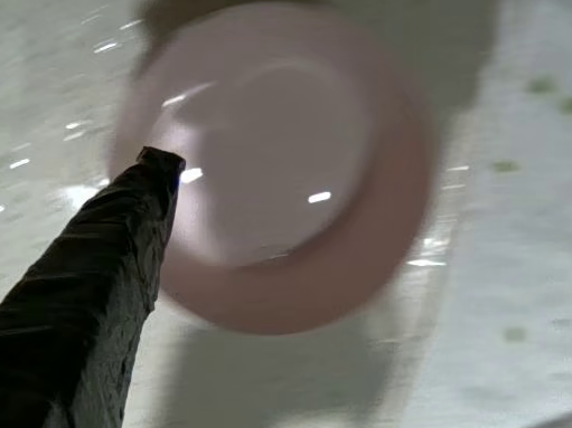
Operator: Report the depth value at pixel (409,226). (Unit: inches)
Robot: 13
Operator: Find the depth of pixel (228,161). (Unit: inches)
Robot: 12
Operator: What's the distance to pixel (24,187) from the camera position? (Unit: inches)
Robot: 12
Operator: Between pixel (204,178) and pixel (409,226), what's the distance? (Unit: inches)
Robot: 4
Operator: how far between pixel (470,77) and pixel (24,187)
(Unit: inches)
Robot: 7
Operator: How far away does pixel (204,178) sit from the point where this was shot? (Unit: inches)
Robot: 12
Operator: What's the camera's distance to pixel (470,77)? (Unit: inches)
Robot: 12
